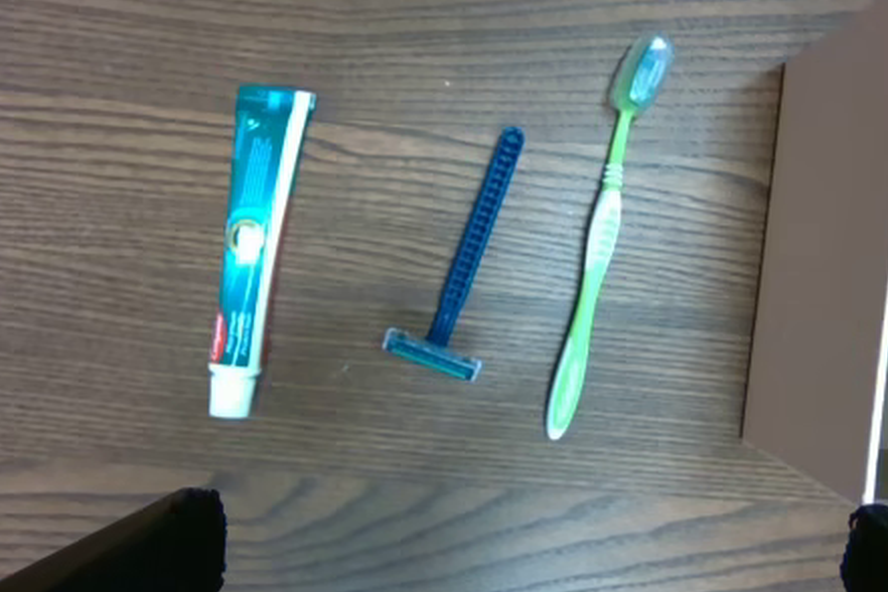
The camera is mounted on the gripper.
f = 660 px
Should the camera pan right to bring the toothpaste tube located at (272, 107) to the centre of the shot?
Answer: no
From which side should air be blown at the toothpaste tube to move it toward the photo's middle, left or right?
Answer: left
